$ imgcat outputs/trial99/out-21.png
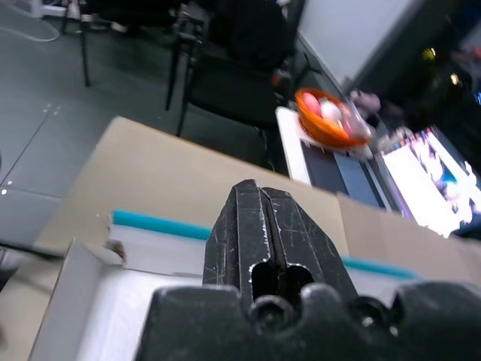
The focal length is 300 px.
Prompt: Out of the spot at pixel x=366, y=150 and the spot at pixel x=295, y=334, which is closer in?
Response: spot at pixel x=295, y=334

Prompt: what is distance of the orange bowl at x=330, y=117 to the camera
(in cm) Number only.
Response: 92.9

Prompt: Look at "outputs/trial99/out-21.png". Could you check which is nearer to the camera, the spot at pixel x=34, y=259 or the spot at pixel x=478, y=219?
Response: spot at pixel x=34, y=259

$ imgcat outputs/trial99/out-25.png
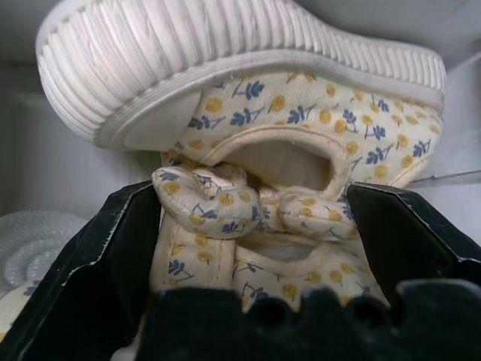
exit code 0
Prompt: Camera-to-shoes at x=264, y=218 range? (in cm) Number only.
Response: 9.7

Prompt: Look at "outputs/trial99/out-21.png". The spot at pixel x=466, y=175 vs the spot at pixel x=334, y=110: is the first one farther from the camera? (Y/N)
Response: N.

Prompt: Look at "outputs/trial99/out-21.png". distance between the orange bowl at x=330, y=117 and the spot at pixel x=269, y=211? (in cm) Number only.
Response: 92.1

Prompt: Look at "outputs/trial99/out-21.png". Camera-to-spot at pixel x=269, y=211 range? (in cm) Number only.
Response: 7.8

